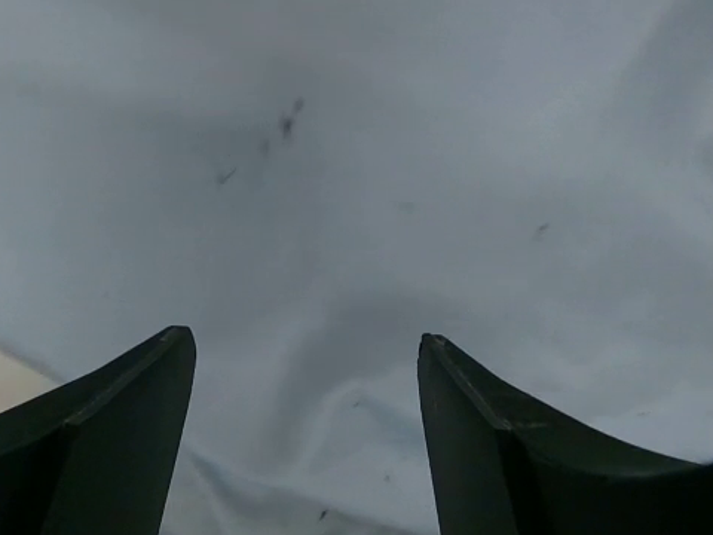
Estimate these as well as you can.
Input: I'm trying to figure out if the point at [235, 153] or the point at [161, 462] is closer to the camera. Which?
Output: The point at [161, 462] is in front.
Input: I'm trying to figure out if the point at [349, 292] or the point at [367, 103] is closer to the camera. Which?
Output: The point at [367, 103] is in front.
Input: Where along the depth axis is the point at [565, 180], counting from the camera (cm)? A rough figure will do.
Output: Maybe 27cm.
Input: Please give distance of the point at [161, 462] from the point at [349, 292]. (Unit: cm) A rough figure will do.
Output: It's about 16cm.
